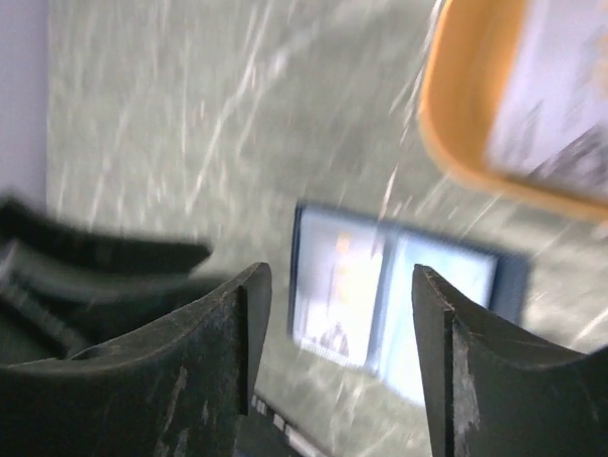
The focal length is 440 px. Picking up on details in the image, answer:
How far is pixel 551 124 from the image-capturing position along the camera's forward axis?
0.174 metres

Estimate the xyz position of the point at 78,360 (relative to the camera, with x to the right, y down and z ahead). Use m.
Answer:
(-0.036, 0.021, 0.076)

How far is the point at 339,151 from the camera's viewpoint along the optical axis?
0.286 meters

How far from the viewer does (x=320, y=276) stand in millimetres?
292

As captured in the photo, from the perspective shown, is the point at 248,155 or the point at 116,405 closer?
the point at 116,405

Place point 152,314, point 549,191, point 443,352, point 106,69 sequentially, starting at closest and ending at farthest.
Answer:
point 443,352
point 549,191
point 152,314
point 106,69

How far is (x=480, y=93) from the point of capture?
205mm

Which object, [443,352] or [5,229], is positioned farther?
[5,229]

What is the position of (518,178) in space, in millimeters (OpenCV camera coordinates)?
(97, -23, 186)

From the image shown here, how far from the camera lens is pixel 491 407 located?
61 mm

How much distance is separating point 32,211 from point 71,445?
0.775ft

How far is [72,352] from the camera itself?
0.686 feet

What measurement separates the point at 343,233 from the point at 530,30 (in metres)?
0.151

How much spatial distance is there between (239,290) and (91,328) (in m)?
0.144

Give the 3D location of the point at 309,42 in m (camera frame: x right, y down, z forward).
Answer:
(0.004, -0.124, 0.292)

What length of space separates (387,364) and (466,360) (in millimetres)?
202

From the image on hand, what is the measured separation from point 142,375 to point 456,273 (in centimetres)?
19.0

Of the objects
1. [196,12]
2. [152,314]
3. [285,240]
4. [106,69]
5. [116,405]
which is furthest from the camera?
[106,69]

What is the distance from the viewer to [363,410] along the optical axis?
11.80 inches

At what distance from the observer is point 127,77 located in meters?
0.449

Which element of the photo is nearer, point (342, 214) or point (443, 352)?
point (443, 352)

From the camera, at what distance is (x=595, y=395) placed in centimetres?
3.9

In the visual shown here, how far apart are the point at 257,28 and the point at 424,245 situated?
20.3 centimetres
